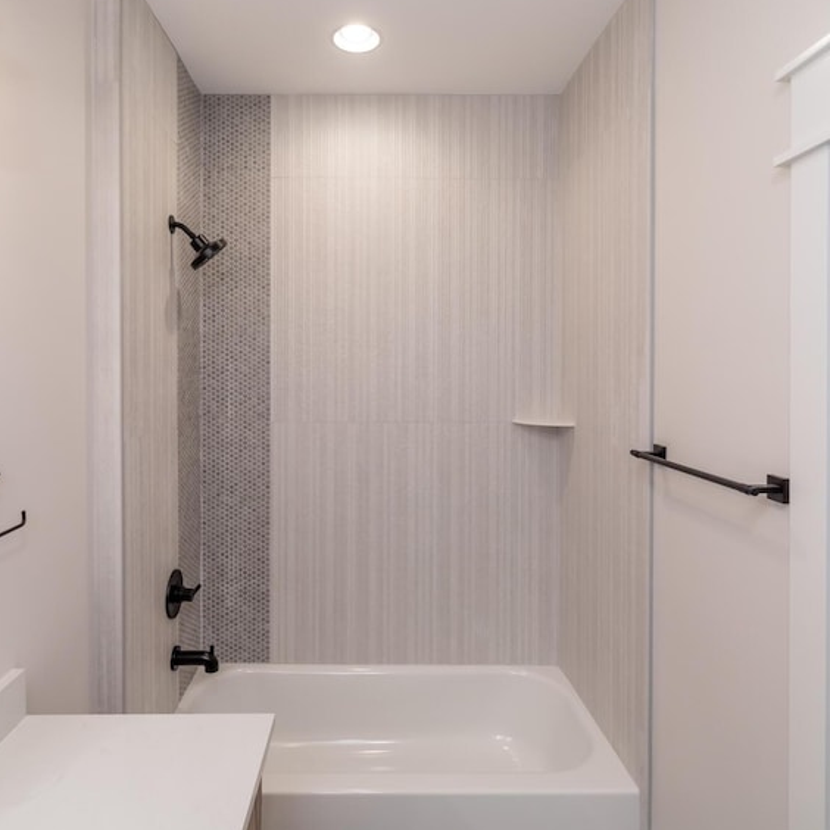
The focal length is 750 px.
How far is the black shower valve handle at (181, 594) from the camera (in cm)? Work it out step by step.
Endpoints: (177, 568), (177, 617)
Real span ≈ 15.7 cm
Span in the image = 617 - 568 = 49 px
Distance = focal length × real span / span in the image = 750 × 15.7 / 49 = 240.3 cm
